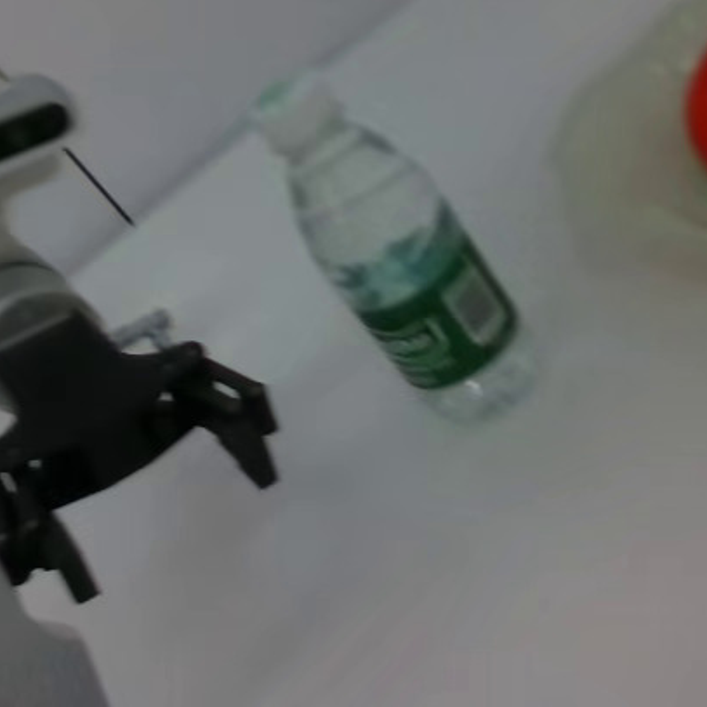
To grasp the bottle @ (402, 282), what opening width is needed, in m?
0.060 m
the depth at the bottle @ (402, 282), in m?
0.434 m
